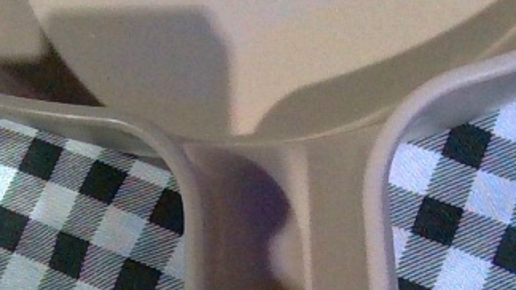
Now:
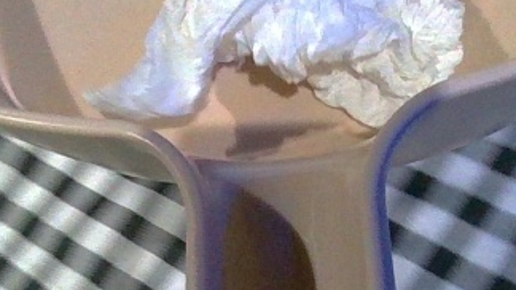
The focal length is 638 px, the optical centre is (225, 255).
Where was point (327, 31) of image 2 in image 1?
out of view
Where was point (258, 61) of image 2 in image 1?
out of view
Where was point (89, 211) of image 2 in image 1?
out of view
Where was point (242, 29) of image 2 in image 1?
out of view
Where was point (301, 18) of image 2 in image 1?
out of view
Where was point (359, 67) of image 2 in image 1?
out of view
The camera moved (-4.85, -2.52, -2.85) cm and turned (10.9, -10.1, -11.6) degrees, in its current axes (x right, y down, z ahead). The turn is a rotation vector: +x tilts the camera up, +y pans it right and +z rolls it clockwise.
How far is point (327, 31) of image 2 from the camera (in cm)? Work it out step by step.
Match in image 1: out of view, so can't triangulate
Depth by eye ≈ 15.7 cm
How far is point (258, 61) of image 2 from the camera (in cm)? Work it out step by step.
Match in image 1: out of view, so can't triangulate
Depth by eye ≈ 16.3 cm
